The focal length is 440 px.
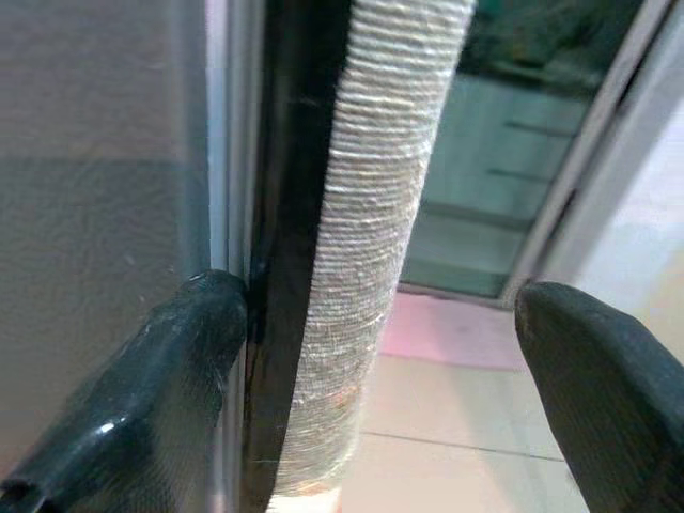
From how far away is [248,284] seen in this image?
0.309 feet

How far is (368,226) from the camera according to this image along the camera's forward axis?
8.5cm

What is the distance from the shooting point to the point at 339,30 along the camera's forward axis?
0.06 metres

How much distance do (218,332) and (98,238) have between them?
38 mm

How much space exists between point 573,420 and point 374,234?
0.162ft

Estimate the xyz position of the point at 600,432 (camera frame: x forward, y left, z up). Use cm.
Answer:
(6.8, -4.0, -2.8)

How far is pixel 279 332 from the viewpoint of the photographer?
95 millimetres

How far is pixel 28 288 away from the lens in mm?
101

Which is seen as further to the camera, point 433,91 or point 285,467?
point 285,467

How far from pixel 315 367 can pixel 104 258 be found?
0.179ft

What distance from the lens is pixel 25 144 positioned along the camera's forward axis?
0.267ft

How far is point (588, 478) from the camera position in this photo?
7.2 centimetres

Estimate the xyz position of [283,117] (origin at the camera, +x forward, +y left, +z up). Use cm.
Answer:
(7.0, 1.1, 2.3)

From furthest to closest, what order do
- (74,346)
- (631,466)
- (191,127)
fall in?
(74,346), (191,127), (631,466)

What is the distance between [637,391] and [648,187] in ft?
3.99

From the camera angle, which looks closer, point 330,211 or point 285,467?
point 330,211

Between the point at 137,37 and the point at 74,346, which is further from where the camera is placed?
the point at 74,346

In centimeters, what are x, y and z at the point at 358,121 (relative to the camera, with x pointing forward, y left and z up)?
(7.0, -0.1, 2.2)

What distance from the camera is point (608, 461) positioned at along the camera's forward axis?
66mm

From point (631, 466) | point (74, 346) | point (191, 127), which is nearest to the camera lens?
point (631, 466)

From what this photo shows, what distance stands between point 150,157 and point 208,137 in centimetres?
1.5

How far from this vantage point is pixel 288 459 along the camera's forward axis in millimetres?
122
